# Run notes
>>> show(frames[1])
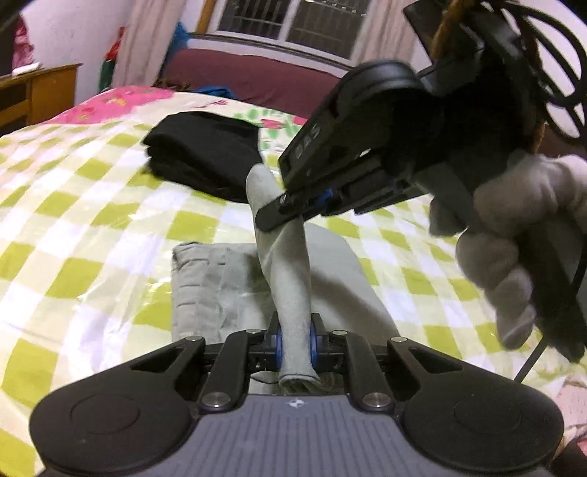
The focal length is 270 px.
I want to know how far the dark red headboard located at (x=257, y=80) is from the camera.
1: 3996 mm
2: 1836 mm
2

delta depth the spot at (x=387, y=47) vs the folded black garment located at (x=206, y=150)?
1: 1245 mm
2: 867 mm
1

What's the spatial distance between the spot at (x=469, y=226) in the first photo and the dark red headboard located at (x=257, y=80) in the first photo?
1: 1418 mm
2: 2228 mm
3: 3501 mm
2

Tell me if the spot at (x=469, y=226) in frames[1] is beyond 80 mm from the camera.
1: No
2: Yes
2

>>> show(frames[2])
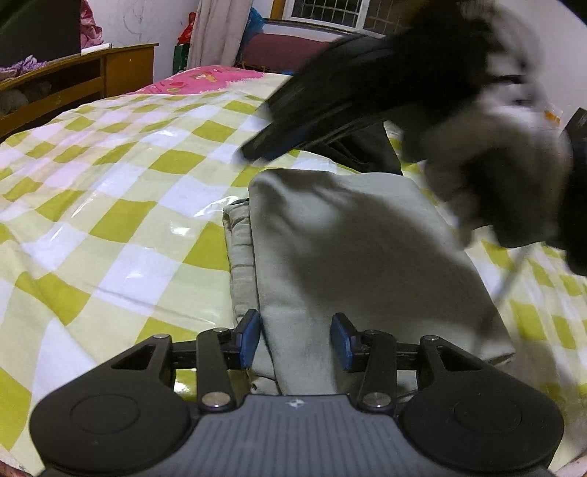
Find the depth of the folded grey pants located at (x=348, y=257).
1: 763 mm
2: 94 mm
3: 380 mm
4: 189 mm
4

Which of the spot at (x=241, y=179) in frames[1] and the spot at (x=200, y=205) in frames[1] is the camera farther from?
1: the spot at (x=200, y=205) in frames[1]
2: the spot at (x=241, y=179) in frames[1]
2

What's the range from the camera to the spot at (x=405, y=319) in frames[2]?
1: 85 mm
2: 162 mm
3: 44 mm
2

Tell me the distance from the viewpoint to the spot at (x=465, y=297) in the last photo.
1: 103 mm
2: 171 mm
2

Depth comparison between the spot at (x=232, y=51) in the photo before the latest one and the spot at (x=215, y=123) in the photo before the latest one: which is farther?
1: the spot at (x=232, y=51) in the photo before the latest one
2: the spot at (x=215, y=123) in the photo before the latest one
1

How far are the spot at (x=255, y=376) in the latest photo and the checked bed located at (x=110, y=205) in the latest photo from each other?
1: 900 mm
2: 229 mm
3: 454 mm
2

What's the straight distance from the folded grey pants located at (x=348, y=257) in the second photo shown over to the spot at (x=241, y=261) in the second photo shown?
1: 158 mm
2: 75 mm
2

